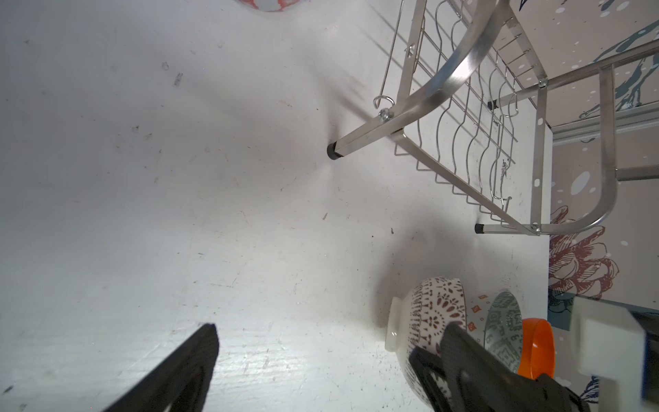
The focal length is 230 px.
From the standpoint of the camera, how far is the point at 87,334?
139 mm

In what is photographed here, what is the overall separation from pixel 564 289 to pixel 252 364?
31.44 inches

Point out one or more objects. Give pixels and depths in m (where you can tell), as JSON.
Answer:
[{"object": "orange bowl", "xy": [538, 349]}, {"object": "grey-green bowl", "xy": [503, 328], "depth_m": 0.355}]

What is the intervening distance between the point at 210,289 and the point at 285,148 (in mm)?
125

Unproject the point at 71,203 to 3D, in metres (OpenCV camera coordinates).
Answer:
(-0.153, 0.001, 0.138)

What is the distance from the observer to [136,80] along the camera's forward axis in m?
0.16

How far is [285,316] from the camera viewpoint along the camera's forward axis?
20.5 centimetres

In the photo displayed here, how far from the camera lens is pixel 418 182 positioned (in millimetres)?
317

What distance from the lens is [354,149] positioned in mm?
216

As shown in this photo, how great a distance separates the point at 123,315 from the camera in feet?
0.48

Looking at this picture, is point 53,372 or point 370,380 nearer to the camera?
point 53,372

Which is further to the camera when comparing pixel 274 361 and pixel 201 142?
pixel 274 361

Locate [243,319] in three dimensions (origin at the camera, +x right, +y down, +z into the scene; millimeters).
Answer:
(-68, 89, 187)

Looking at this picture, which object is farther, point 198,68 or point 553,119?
point 553,119

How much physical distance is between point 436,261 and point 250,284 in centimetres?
25.9

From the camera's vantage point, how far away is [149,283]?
0.511ft

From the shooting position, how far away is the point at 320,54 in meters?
0.24

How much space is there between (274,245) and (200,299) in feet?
0.21
